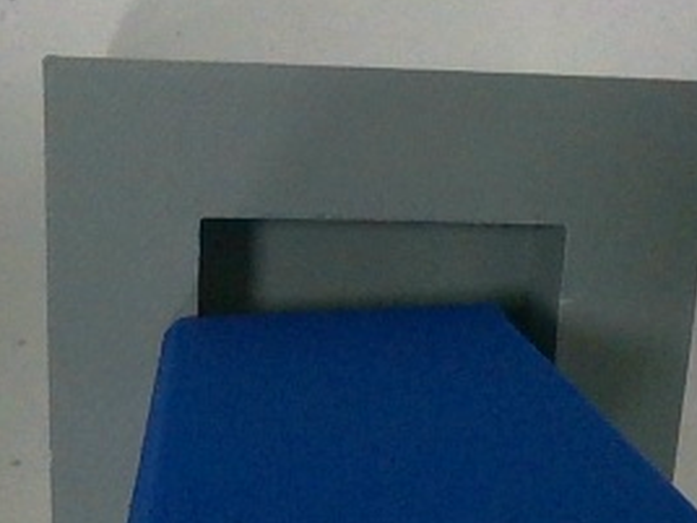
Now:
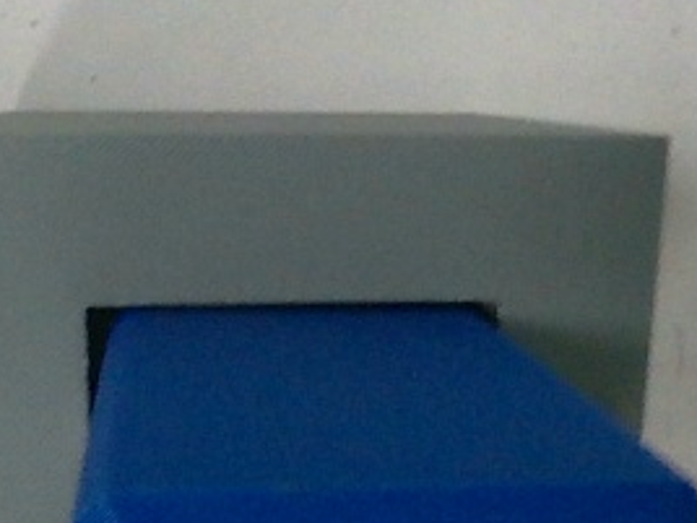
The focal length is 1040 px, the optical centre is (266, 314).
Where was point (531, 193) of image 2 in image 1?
[598, 131]
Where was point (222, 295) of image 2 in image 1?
[318, 214]
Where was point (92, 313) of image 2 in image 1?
[204, 225]
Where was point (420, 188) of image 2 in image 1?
[498, 123]
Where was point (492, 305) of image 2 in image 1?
[559, 232]
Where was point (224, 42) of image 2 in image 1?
[301, 3]
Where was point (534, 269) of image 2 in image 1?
[598, 200]
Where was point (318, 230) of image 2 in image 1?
[406, 158]
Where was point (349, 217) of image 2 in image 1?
[434, 147]
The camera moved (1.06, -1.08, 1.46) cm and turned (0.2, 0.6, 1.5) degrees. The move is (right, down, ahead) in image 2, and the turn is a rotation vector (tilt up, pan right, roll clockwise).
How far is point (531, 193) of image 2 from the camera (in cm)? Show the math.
Same point in image 1: (598, 131)
Lens distortion: small
Without the rotation = (598, 131) rotated by (-0.2, -0.6, -1.5) degrees = (581, 127)
Shift in y = 127 - 193 = -66 px
Pixels from centre = 127 - 314 = -187 px
Depth = (focal length * move down - pixels from centre * move ahead) / shift = (1040 * (-1.08) - (-187) * 1.46) / (-66) = (-1123.2 - (-273.02)) / (-66) = -850.18 / (-66) = 12.9 cm
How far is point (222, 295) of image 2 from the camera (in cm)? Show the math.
Same point in image 1: (318, 214)
Lens distortion: small
Without the rotation = (318, 214) rotated by (-0.2, -0.6, -1.5) degrees = (304, 217)
Shift in x = 304 - 222 = 82 px
Pixels from centre = 304 - 266 = 38 px
Depth = (focal length * move right - pixels from centre * move ahead) / shift = (1040 * 1.06 - 38 * 1.46) / 82 = (1102.4 - 55.48) / 82 = 1046.92 / 82 = 12.8 cm
